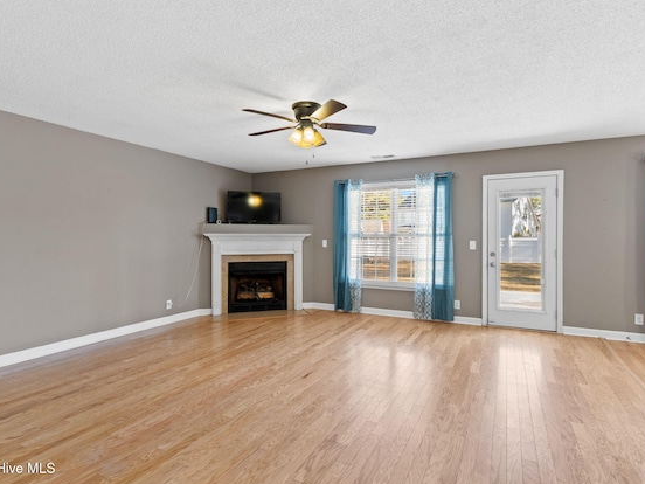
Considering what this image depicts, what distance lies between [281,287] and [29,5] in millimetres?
4949

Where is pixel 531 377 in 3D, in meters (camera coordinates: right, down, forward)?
(1.90, 1.23, 3.25)

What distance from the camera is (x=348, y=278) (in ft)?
19.7

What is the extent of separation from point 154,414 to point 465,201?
4.63 metres

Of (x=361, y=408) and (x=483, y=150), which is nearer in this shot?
(x=361, y=408)

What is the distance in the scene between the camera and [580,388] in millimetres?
2994

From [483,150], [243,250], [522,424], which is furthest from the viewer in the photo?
[243,250]

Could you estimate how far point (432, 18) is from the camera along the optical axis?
6.60 ft

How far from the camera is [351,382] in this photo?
3135mm

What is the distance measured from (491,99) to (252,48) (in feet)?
7.05

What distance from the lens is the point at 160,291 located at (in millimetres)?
5170

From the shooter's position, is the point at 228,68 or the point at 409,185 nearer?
the point at 228,68

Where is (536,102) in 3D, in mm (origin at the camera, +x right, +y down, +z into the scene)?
(1951, -1270, 3251)

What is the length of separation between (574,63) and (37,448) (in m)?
4.31

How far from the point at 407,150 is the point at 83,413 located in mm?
4613

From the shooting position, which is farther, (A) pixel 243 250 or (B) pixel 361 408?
(A) pixel 243 250

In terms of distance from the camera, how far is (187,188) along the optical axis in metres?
5.58

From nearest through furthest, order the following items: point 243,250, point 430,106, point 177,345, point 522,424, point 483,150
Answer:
point 522,424 → point 430,106 → point 177,345 → point 483,150 → point 243,250

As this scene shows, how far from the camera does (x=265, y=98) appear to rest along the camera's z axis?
126 inches

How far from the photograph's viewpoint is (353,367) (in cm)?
349

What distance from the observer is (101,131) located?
422 centimetres

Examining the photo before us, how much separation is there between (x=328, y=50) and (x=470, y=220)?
367cm

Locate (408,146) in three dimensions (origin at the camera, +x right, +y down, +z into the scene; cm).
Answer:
(117, -130, 488)
